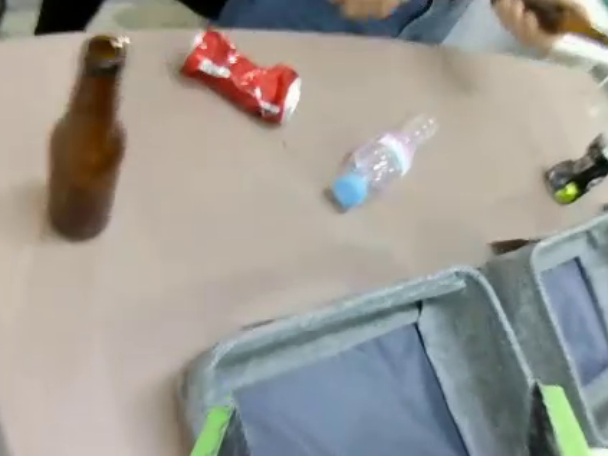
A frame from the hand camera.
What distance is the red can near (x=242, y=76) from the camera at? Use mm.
567
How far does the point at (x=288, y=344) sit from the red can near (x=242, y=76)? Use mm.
306
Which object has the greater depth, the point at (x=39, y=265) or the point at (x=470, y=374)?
point at (x=470, y=374)
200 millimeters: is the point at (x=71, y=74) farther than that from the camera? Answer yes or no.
Yes.
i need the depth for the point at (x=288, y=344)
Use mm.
430
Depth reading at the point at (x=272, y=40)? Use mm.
684
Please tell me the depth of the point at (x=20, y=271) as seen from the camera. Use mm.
397
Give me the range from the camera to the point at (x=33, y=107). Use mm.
482
